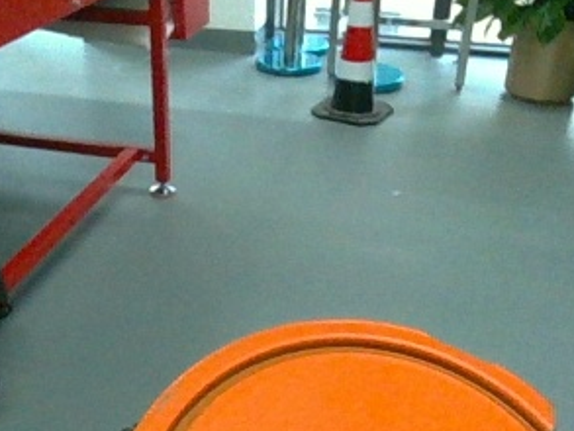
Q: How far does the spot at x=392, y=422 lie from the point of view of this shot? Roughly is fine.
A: 3 inches
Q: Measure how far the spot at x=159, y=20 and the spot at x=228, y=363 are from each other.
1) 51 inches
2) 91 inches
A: 2) 91 inches
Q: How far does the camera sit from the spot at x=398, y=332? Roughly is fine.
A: 3 inches
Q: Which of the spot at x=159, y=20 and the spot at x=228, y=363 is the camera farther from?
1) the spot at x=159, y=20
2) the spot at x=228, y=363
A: 1) the spot at x=159, y=20
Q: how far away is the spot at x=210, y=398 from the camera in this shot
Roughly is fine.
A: 3 inches
